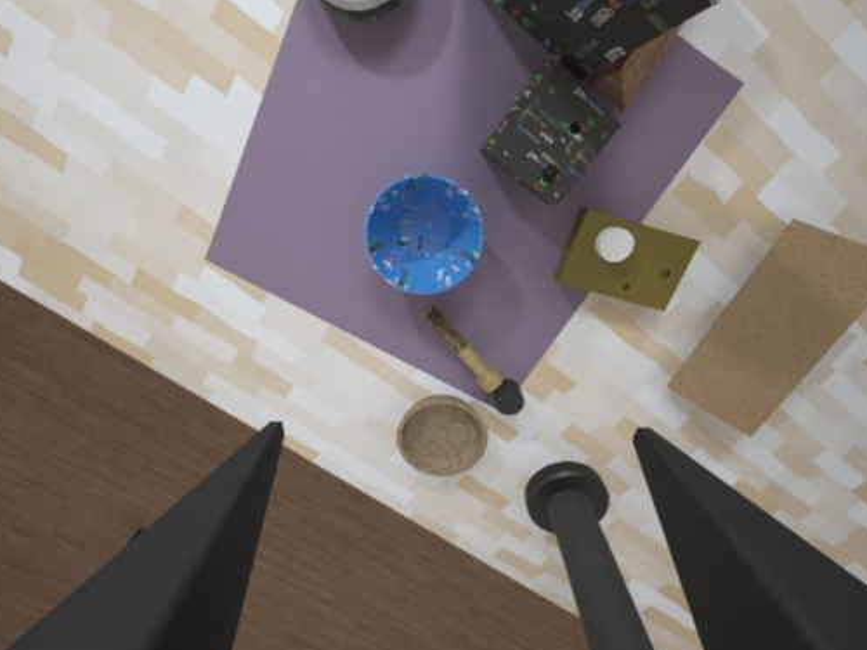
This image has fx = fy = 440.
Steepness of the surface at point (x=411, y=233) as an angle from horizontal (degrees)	1
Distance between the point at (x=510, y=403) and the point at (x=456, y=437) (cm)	8
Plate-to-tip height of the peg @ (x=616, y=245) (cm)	1
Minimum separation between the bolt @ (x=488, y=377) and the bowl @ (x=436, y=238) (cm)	3
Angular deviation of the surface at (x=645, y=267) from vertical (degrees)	90
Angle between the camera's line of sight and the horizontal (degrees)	70
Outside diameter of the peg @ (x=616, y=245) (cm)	3
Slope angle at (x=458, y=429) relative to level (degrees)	0
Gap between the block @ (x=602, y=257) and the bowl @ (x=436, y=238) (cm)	8
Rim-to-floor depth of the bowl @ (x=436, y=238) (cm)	4
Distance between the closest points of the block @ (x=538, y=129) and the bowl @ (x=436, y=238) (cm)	3
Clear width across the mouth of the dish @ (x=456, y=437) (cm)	9
